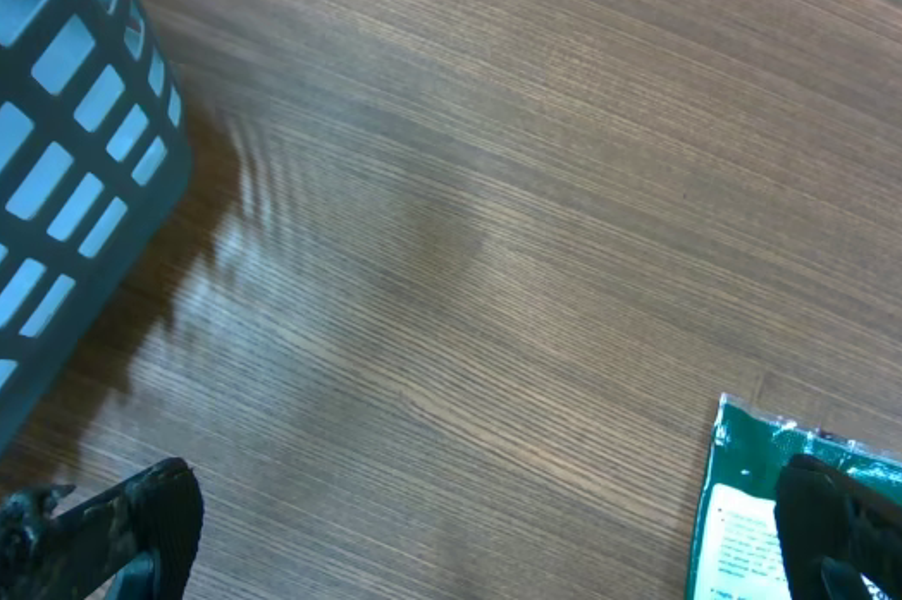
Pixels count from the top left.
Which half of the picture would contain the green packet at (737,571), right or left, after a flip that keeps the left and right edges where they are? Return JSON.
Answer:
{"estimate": "right"}
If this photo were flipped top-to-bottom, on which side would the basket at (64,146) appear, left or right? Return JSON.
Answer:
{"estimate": "left"}
